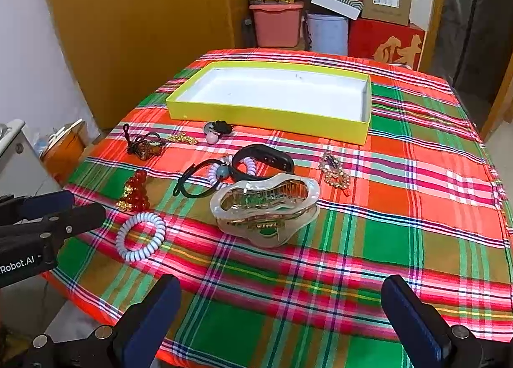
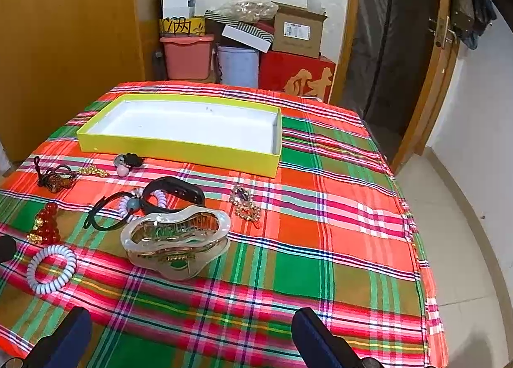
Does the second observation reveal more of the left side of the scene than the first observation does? no
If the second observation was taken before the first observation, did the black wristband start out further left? yes
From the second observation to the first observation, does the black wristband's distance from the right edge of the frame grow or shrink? shrink
